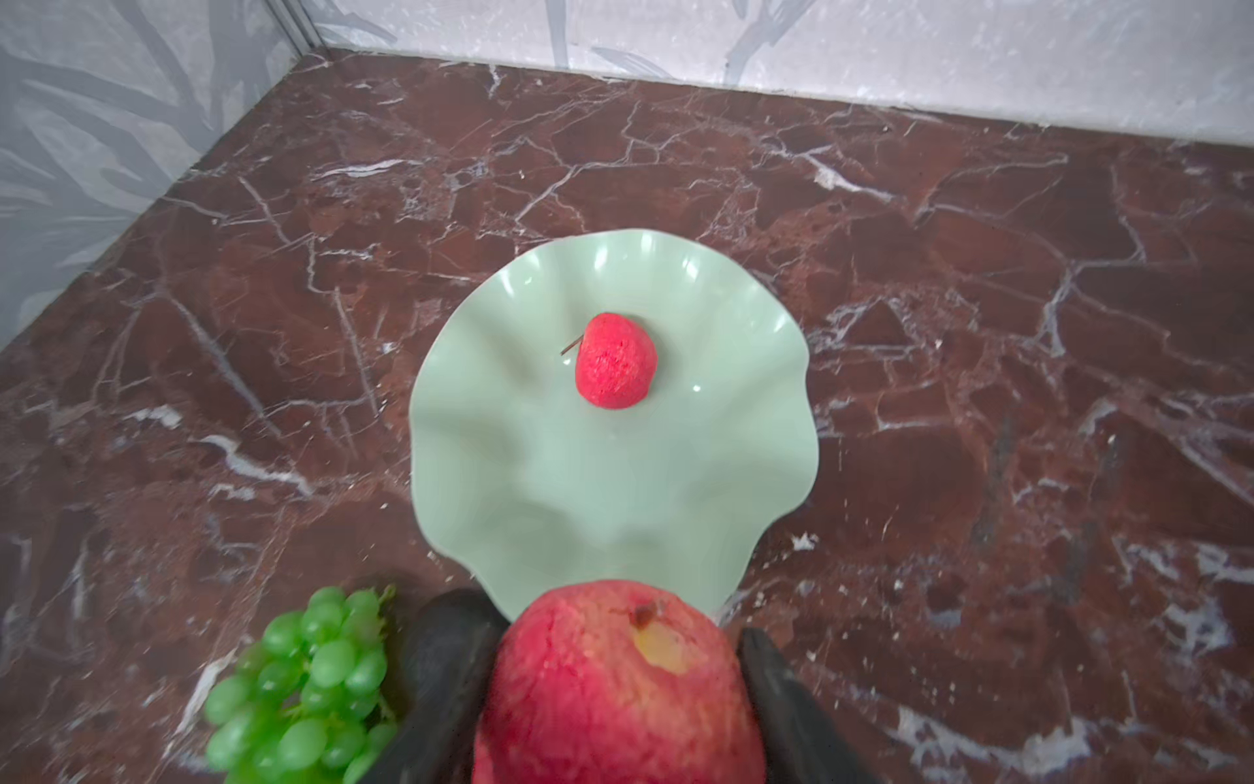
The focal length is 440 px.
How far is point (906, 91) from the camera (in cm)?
43.0
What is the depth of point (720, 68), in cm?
47.5
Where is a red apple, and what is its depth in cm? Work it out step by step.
Position in the image: (616, 366)
Edge pixels: (601, 407), (630, 319)
Apparent size = √((630 − 601)² + (407 − 319)²) = 93 px
Real size ≈ 5.5 cm
Distance from the camera = focal length × real size ÷ apparent size = 440 × 5.5 ÷ 93 = 26.0 cm
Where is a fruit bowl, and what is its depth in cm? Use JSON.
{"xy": [559, 491], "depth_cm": 28.5}
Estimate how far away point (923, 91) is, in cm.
42.5
